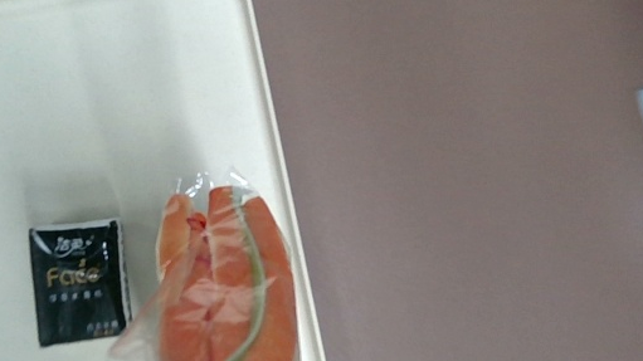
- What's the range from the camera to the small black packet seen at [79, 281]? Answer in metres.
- 0.294 m
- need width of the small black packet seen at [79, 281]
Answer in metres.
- 0.053 m
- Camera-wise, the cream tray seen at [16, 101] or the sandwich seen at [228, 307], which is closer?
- the sandwich
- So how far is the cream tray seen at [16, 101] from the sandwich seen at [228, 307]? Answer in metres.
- 0.270 m
